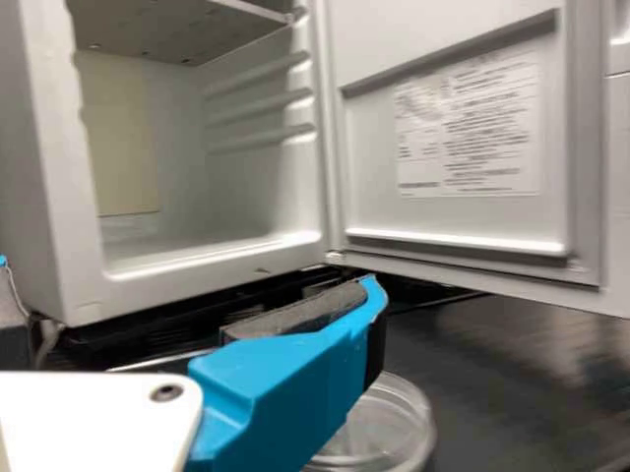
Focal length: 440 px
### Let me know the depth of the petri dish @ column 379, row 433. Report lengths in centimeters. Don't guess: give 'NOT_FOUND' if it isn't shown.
24.8

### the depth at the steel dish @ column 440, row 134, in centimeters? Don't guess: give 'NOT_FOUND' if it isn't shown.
NOT_FOUND

